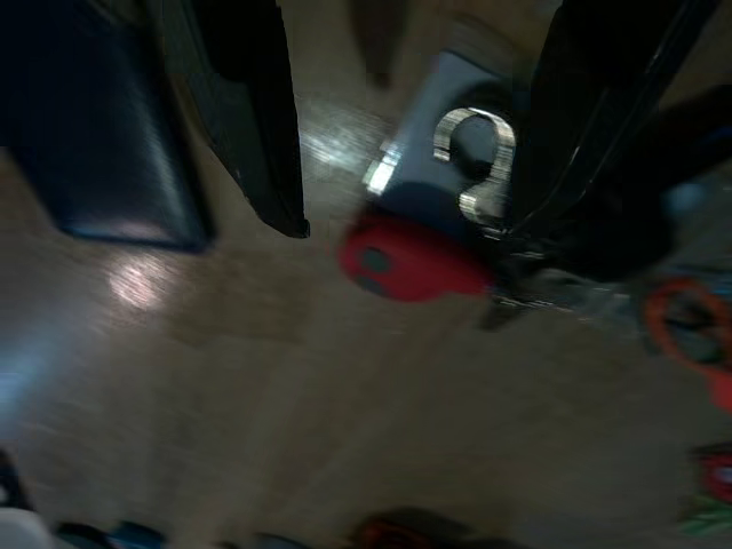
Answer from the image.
In this image, the depth of the red fob seen at x=412, y=260 is roughly 15.2 centimeters.
Subtracting the depth of the spot at x=534, y=263 from that of the spot at x=410, y=402 gives 9.8 centimeters.
Relative to the camera, the spot at x=255, y=153 sits at a depth of 7.8 centimeters.
